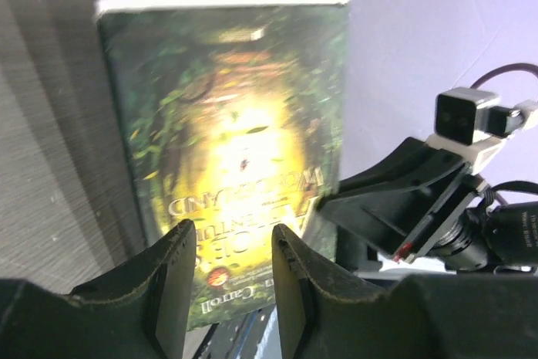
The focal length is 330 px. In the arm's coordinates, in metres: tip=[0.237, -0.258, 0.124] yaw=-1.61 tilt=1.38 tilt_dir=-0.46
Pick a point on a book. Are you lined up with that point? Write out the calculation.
Book: pixel (226, 72)
Going straight down, the gripper lands at: (68, 236)
Error right in the image ≈ 0.015 m
Error up in the image ≈ 0.089 m
Image right, in the arm's axes = (cos(yaw), sin(yaw)) = (cos(-1.61), sin(-1.61)) = (-0.039, -0.999)
Image up, in the arm's axes = (-sin(yaw), cos(yaw)) = (0.999, -0.039)
Move = error right × image right + error up × image up = 0.015 × (-0.039, -0.999) + 0.089 × (0.999, -0.039) = (0.088, -0.018) m
Goal = tip + move = (0.237, -0.258) + (0.088, -0.018) = (0.325, -0.276) m
Distance to move = √(0.088² + (-0.018)²) = 0.090 m
Lined up (within 0.02 m)? 0.090 ≥ 0.02, so no
